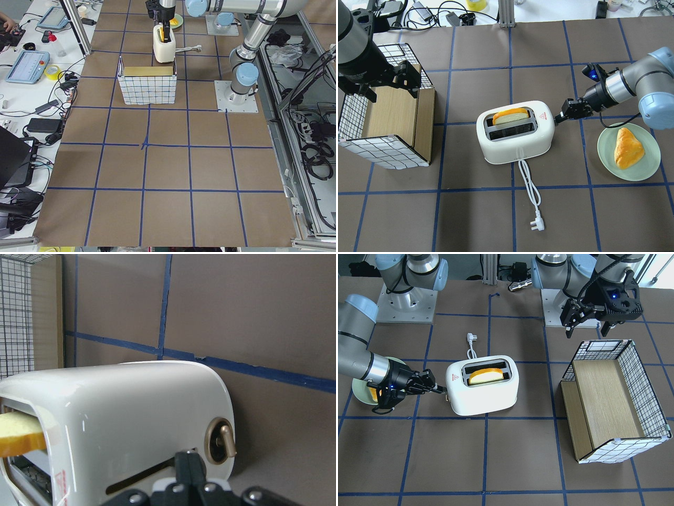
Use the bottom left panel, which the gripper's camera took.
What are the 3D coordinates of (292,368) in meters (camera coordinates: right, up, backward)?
(0.101, 0.009, -0.202)

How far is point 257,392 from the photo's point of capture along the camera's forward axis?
22.4 centimetres

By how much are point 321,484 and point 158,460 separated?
13.7cm

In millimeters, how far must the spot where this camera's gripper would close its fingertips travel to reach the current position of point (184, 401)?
51

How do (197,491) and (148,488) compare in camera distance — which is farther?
(148,488)

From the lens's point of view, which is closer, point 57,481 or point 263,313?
point 57,481

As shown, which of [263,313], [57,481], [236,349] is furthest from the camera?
[236,349]

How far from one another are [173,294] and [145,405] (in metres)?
0.17

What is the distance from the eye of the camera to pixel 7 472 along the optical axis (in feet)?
0.85

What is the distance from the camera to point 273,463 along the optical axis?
8.67 inches

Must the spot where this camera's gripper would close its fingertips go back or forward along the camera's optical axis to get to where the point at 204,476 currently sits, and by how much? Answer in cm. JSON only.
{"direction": "back", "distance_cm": 3.3}

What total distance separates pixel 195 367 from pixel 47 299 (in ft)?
1.42

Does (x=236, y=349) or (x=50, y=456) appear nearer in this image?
(x=50, y=456)

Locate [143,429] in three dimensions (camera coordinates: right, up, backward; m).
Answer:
(-0.018, -0.033, -0.158)

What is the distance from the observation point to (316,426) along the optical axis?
0.19 m

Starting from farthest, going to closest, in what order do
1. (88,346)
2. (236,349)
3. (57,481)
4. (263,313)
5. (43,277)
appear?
(43,277) > (88,346) > (236,349) > (263,313) > (57,481)

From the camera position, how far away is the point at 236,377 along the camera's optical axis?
238mm

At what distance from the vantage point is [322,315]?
0.18 m

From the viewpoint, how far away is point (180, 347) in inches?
11.26

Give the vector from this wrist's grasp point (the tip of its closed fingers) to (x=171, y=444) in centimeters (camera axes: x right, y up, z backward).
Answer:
(-1.0, 1.4, -1.1)

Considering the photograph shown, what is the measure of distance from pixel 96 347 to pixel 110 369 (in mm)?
254

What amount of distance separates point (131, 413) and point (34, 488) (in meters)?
0.13

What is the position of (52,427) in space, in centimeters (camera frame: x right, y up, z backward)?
(-7.1, -3.0, -14.6)

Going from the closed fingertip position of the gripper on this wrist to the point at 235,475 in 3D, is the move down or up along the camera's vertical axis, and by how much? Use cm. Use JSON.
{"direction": "down", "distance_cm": 4.0}

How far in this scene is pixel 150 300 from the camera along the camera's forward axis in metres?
0.31

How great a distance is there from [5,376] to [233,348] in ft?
2.14

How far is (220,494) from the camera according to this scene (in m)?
0.11
